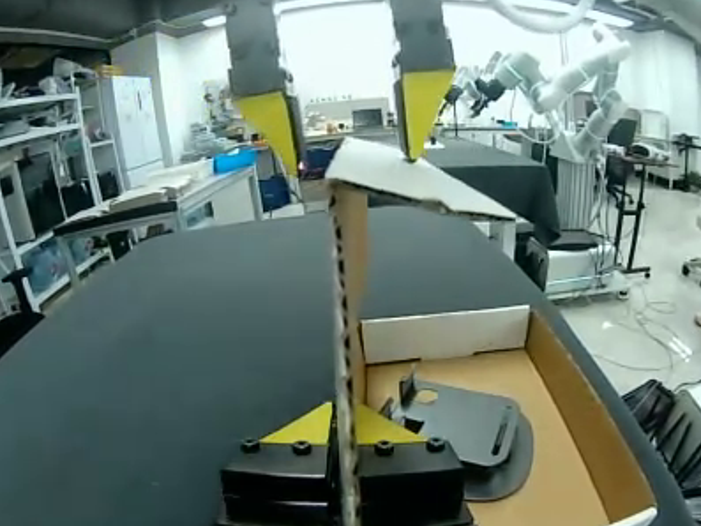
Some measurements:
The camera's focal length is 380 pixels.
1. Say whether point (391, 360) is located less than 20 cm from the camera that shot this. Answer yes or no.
No.
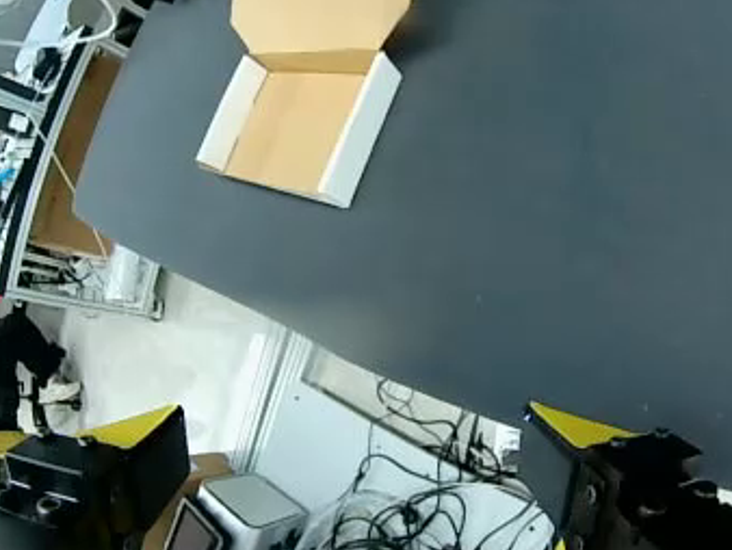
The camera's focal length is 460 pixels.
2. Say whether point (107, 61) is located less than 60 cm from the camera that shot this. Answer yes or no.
No.
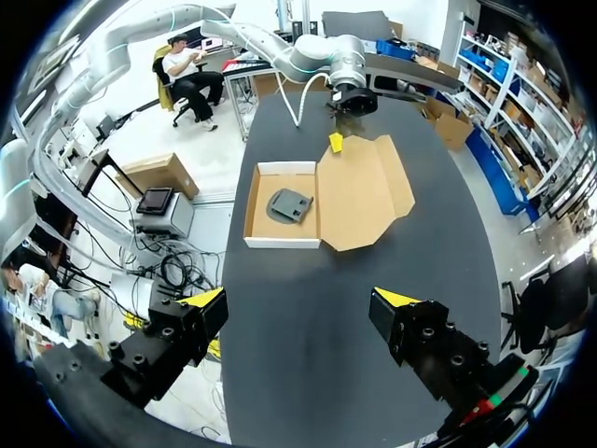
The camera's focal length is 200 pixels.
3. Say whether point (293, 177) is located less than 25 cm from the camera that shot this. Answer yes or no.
No.
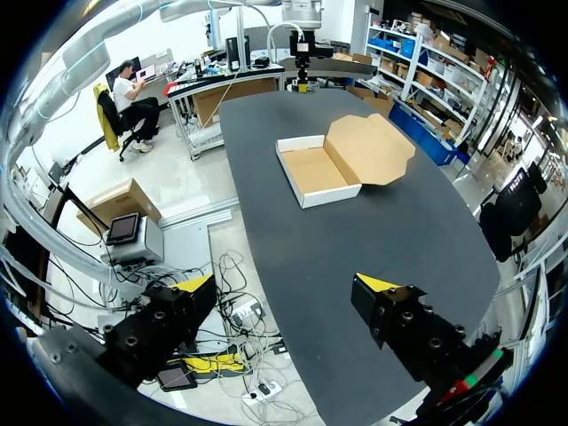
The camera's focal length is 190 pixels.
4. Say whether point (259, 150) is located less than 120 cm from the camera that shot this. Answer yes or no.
Yes.
